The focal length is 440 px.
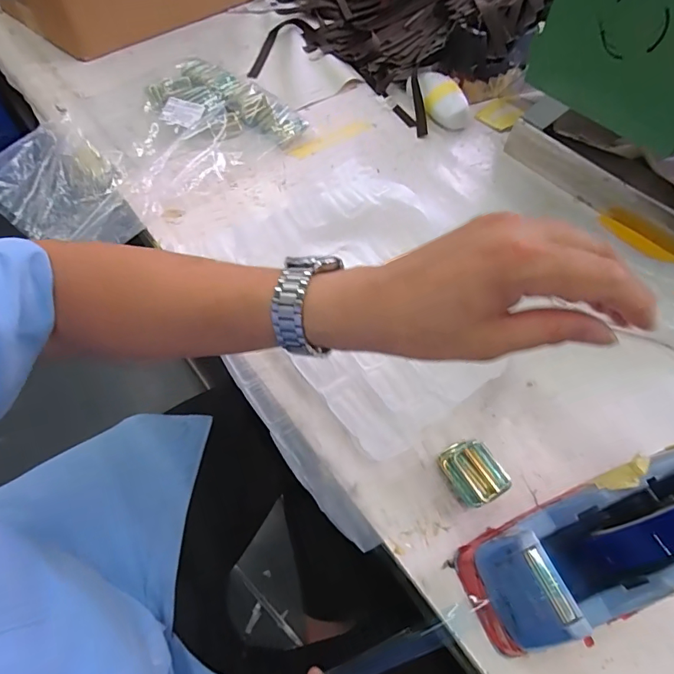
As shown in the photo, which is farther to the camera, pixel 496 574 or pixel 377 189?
pixel 377 189

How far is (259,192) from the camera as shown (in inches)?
21.81

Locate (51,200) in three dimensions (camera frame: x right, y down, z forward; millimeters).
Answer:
(-344, -164, 535)

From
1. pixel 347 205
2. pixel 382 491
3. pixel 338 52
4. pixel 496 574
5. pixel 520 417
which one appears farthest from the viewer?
pixel 338 52

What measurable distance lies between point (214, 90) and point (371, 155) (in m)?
0.24

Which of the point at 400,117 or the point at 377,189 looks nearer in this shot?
the point at 377,189

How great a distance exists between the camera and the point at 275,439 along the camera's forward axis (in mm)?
387

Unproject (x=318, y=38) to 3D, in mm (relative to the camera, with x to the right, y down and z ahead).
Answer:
(-32, -520, 776)

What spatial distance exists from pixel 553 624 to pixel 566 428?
19.5cm

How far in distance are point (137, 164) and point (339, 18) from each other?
50.0cm

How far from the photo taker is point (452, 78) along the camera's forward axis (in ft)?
2.19

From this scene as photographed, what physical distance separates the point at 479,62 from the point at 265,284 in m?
0.57

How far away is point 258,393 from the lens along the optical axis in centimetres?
40.5

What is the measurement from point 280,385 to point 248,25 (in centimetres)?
73.0

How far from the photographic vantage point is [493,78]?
2.233 feet

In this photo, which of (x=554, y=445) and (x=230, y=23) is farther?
(x=230, y=23)

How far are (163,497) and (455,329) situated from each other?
353 mm

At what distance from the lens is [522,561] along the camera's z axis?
0.26m

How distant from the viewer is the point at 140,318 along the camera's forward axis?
1.023ft

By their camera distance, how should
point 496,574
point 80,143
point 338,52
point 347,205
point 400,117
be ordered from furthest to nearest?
point 338,52 → point 400,117 → point 80,143 → point 347,205 → point 496,574

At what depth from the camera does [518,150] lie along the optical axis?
2.008 feet

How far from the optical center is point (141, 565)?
38.5 cm

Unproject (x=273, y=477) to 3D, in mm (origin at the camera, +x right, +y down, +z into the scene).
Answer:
(-81, 180, 570)
